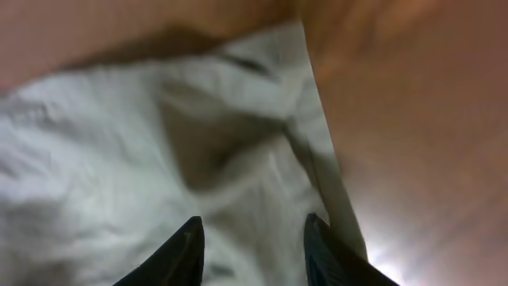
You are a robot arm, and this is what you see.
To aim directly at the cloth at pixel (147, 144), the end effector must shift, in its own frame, down.
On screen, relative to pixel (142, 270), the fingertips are higher.
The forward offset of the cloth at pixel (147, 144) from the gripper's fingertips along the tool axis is 15.1cm.
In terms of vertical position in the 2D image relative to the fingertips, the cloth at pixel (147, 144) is further up.
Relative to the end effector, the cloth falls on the left.
